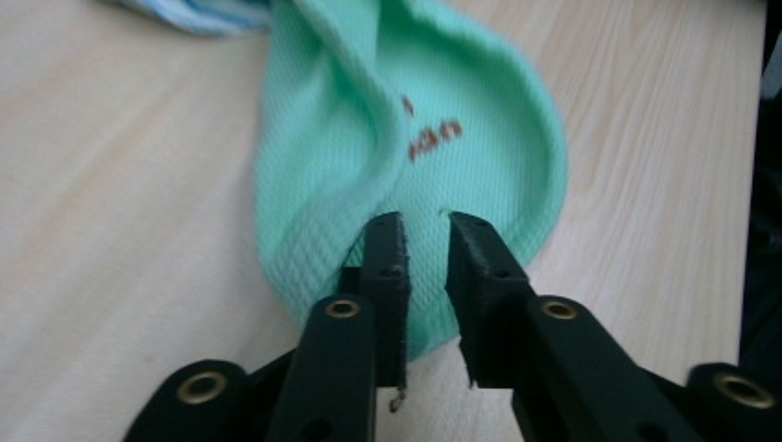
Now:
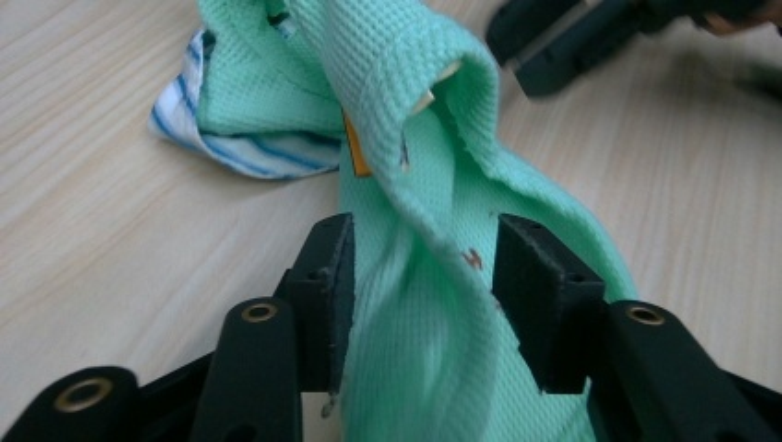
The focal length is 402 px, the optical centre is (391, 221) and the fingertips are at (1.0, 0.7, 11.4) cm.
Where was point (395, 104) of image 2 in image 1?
out of view
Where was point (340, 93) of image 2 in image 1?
out of view
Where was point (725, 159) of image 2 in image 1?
[675, 27]
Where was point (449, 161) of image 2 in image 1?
[373, 4]
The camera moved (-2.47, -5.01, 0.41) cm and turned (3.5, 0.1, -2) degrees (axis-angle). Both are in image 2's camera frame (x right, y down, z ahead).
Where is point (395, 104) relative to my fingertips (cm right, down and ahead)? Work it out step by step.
In image 1: out of view, so can't triangulate
Depth ≈ 9.4 cm
Right of the camera = (x - centre x) · depth / focal length = (395 - 391) · 9.4 / 402 = 0.1 cm
Down from the camera = (y - centre y) · depth / focal length = (104 - 221) · 9.4 / 402 = -2.7 cm
From the fingertips = (right, down, depth) - fingertips = (0.1, -2.7, 9.4) - (1.0, 0.7, 11.4) = (-0.9, -3.4, -2.0) cm
Between the fingers? no
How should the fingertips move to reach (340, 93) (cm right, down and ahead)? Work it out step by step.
In image 1: out of view, so can't triangulate
Depth ≈ 11.6 cm
Right of the camera = (x - centre x) · depth / focal length = (340 - 391) · 11.6 / 402 = -1.5 cm
Down from the camera = (y - centre y) · depth / focal length = (93 - 221) · 11.6 / 402 = -3.7 cm
From the fingertips = (right, down, depth) - fingertips = (-1.5, -3.7, 11.6) - (1.0, 0.7, 11.4) = (-2.5, -4.4, 0.2) cm
Between the fingers? no
